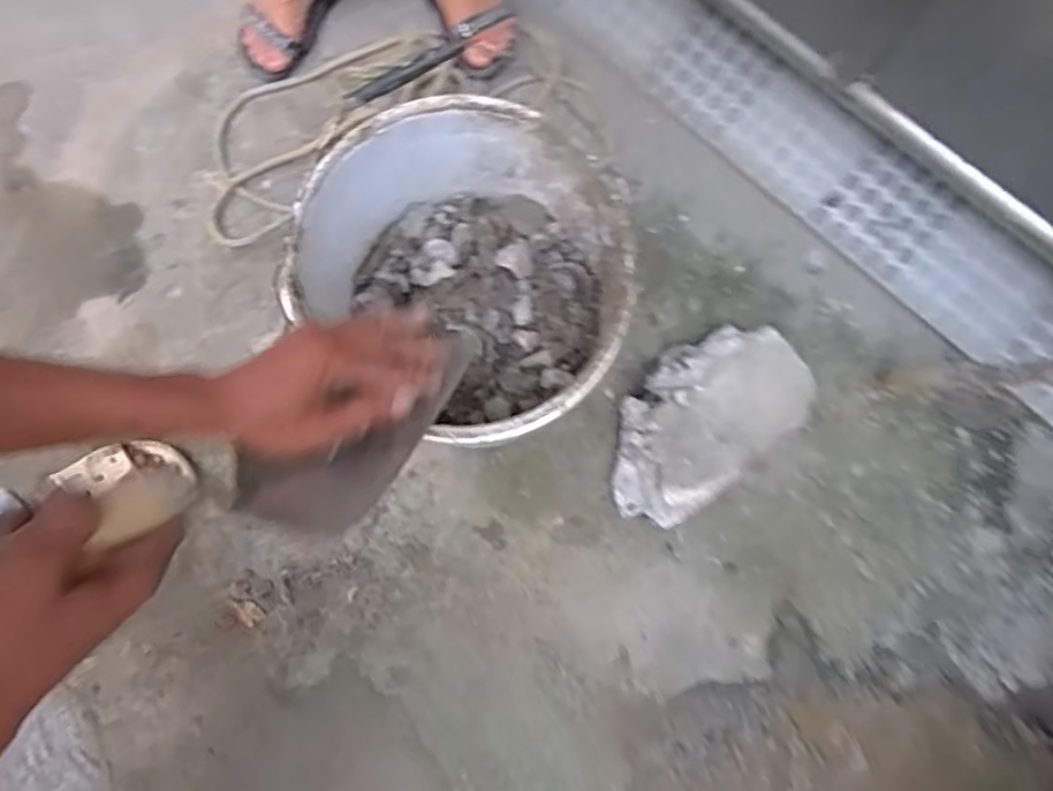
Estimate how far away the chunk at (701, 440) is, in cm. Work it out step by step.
Edges: (614, 501), (795, 350)
Physical size ≈ 29.0 cm
Size in the image = sqrt((795 - 614)^2 + (501 - 350)^2) = 236 px
Focal length ≈ 720 px
Depth = focal length * physical size / size in the image = 720 * 29.0 / 236 = 88.5 cm
